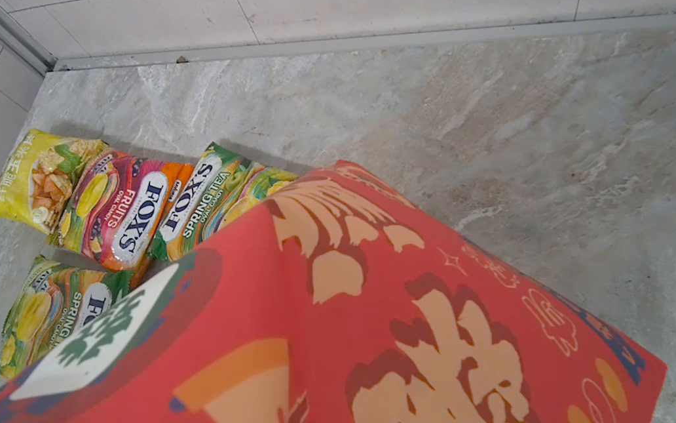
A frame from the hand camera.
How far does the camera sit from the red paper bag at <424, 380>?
14 cm.
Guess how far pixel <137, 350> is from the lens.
9 cm.
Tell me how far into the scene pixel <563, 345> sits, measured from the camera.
18 cm.
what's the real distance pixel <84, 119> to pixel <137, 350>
61 cm.
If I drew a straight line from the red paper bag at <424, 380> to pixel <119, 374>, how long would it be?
9 cm.
